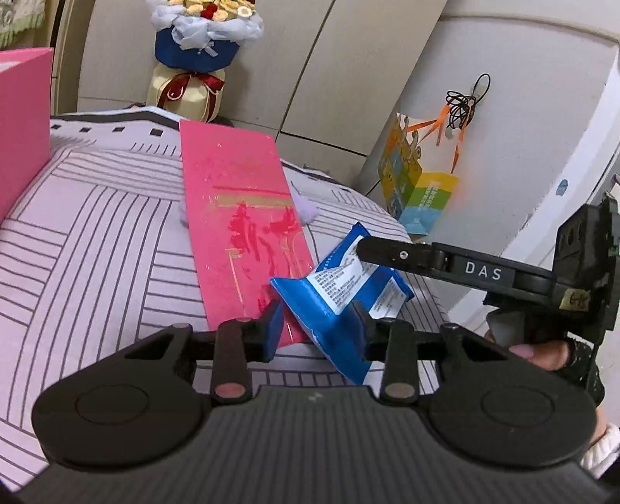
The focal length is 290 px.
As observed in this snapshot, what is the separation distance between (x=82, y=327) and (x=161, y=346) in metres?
0.089

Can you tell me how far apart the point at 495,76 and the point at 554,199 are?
35.2cm

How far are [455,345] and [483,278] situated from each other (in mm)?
71

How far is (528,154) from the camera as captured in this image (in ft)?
1.436

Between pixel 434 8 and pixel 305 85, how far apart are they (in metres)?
0.535

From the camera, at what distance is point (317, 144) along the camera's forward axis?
3.139ft

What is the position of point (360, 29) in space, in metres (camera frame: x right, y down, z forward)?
(0.147, -0.639, 0.702)

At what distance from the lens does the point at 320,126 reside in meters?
0.912

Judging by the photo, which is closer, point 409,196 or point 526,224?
point 526,224

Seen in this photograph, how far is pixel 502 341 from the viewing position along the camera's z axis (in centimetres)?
15.6

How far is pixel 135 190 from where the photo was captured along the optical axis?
0.210 m

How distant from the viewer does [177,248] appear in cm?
18.5

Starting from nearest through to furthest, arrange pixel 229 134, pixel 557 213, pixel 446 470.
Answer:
pixel 446 470 < pixel 229 134 < pixel 557 213

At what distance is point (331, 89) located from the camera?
828mm

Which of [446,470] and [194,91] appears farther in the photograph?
[194,91]

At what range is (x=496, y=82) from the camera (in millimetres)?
520

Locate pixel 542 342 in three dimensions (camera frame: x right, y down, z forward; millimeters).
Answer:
(148, 66, 133)

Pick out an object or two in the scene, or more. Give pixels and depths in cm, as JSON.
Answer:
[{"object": "blue tissue pack", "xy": [341, 287], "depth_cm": 18.0}, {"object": "striped cloth", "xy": [97, 233], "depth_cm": 16.4}, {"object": "red envelope", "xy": [240, 217], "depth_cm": 19.3}]
